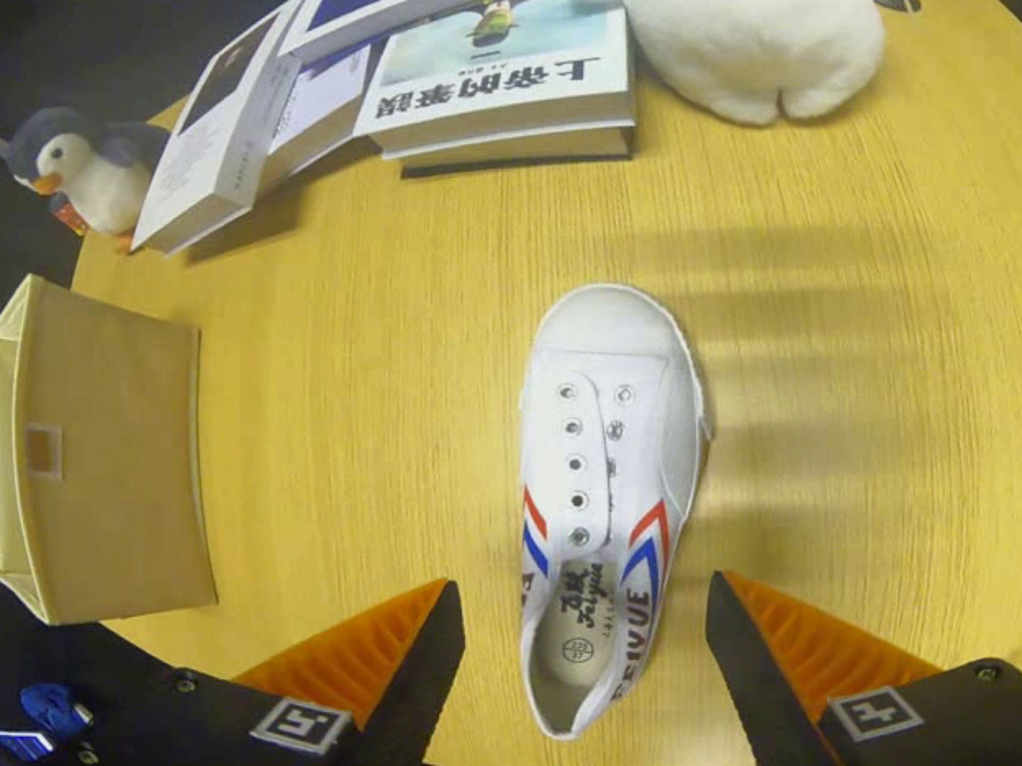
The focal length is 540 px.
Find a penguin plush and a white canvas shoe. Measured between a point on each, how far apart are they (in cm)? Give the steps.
Penguin plush: pixel (736, 64), depth ~ 23.2 cm
White canvas shoe: pixel (611, 392), depth ~ 23.6 cm
Offset in the image plane ~ 21.0 cm
Depth offset = 23.6 - 23.2 = 0.4 cm
Distance = sqrt(offset in the image plane**2 + depth offset**2) = sqrt(21.0**2 + 0.4**2) = 21.0 cm
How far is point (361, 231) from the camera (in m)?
0.349
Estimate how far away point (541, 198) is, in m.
0.315
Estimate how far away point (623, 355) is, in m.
0.239
